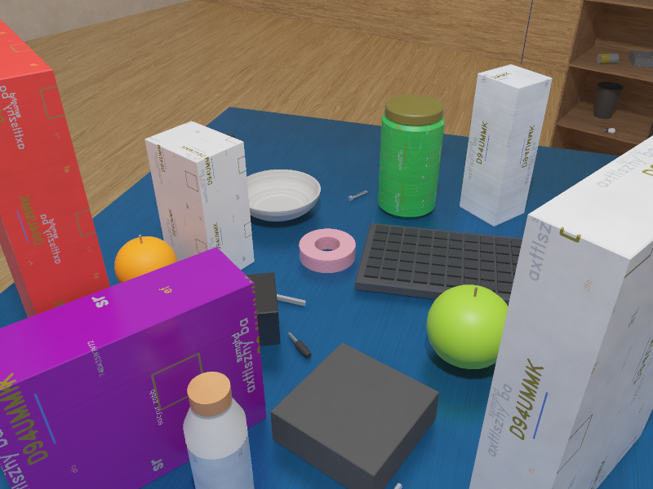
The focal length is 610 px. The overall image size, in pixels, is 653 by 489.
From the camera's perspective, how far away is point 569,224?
0.293 meters

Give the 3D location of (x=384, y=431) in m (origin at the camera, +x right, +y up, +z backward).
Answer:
(0.047, -0.153, -0.495)

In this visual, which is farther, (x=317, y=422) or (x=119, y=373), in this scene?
(x=317, y=422)

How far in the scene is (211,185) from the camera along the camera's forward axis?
651 millimetres

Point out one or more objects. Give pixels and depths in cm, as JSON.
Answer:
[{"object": "jar", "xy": [410, 155], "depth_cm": 77.8}, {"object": "bowl", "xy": [282, 194], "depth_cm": 88.5}, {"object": "box", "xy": [355, 418], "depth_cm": 50.6}, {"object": "bottle", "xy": [217, 435], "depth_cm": 42.6}]

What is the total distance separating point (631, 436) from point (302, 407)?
27.3cm

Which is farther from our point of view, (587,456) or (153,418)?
(153,418)

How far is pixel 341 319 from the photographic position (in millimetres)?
665

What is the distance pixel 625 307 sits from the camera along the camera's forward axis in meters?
0.302

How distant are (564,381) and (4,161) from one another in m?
0.359

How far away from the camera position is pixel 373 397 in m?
0.525

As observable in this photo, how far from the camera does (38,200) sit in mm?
406

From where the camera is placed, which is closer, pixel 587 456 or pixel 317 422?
pixel 587 456

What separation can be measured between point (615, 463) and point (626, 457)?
2.4cm

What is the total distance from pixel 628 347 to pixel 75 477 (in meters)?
0.390

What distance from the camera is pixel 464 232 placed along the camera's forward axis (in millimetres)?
783

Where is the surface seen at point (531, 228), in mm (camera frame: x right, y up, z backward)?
(103, 8, -304)

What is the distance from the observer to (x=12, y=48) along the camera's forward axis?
40.9cm
